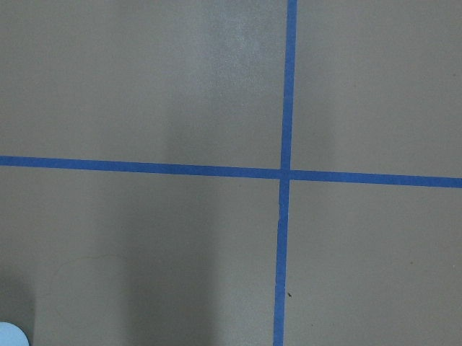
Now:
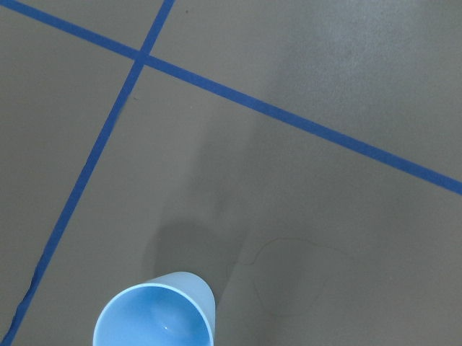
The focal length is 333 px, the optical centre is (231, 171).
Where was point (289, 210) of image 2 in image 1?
[62, 238]
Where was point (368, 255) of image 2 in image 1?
[136, 249]
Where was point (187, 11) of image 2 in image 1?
out of view
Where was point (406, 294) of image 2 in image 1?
[176, 268]
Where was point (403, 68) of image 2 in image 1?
[113, 90]
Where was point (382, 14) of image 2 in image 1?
[82, 51]
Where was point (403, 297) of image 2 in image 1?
[174, 271]
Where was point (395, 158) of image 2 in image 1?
[131, 164]
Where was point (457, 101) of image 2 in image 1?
[162, 101]
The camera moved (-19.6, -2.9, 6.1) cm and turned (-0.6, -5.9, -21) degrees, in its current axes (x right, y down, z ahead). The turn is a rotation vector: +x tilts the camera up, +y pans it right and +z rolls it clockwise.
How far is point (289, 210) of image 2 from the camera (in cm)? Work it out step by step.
In image 1: (62, 238)
Lens distortion: small
With the camera's turn undone = (62, 238) rotated by (0.6, 5.9, 21) degrees = (91, 176)
Parallax in x = 91 − 289 = -198 px
Pixels from centre = 91 − 231 = -140 px
Depth = (focal length × move right − pixels from centre × move ahead) / parallax = (333 × (-19.6) − (-140) × 6.1) / (-198) = (-6526.8 − (-854)) / (-198) = -5672.8 / (-198) = 28.7 cm
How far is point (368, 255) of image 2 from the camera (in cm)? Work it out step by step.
In image 1: (136, 249)
Lens distortion: small
With the camera's turn undone = (136, 249) rotated by (0.6, 5.9, 21) degrees = (151, 211)
Parallax in x = 151 − 368 = -217 px
Pixels from centre = 151 − 231 = -80 px
Depth = (focal length × move right − pixels from centre × move ahead) / parallax = (333 × (-19.6) − (-80) × 6.1) / (-217) = (-6526.8 − (-488)) / (-217) = -6038.8 / (-217) = 27.8 cm
